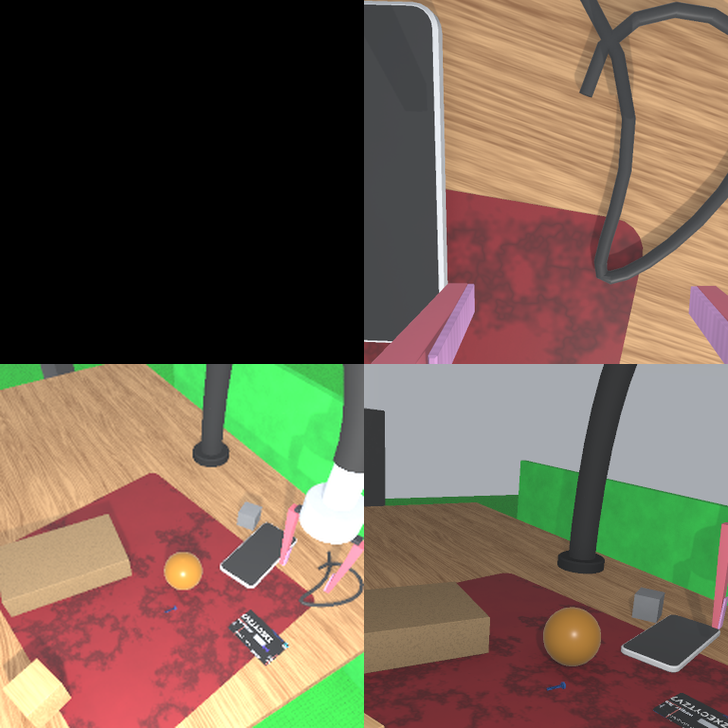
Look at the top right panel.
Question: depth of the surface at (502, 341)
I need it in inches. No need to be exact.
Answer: roughly 7 in

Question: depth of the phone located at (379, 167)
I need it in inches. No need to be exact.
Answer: roughly 6 in

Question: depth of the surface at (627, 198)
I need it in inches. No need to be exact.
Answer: roughly 7 in

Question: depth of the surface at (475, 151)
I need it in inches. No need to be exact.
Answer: roughly 7 in

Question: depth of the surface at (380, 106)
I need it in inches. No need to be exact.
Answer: roughly 6 in

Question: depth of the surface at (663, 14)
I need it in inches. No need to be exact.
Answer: roughly 6 in

